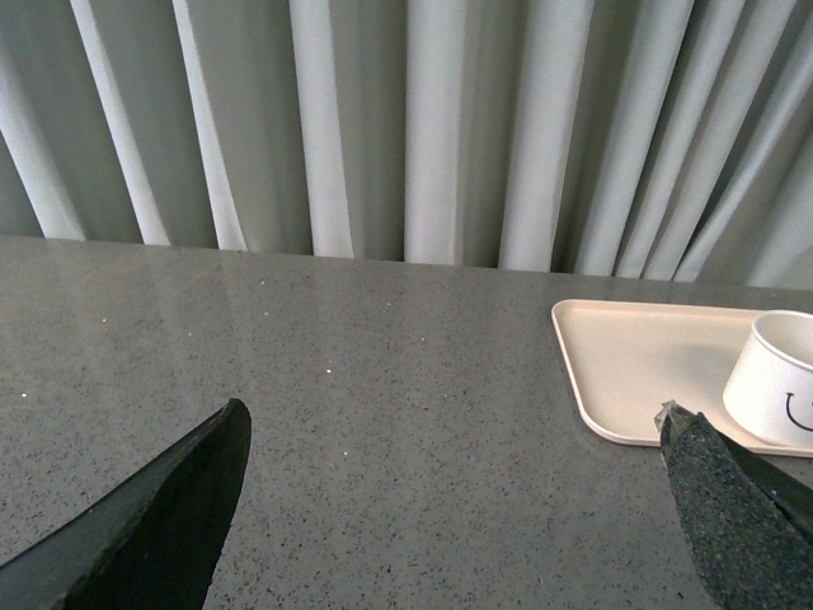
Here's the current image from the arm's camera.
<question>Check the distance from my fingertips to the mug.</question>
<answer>roughly 41.9 centimetres</answer>
